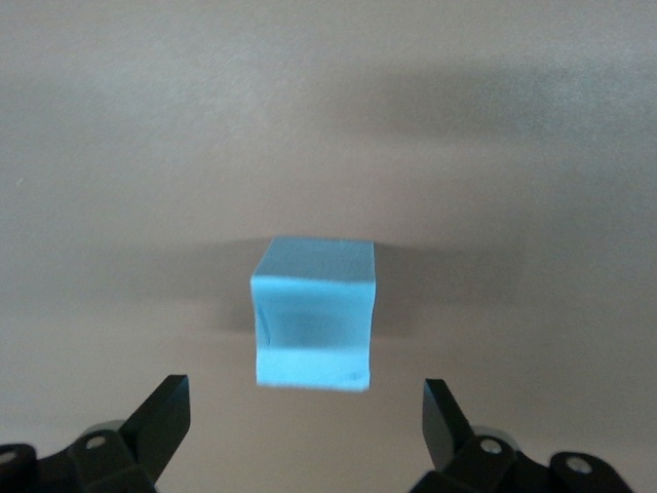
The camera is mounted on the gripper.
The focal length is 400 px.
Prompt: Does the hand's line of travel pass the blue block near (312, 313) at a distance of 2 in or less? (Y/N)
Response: Y.

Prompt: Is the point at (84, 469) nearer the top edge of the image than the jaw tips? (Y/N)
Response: N.

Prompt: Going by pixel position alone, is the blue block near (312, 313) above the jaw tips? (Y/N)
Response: Y.

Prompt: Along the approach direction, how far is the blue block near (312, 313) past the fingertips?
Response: 2.1 cm.

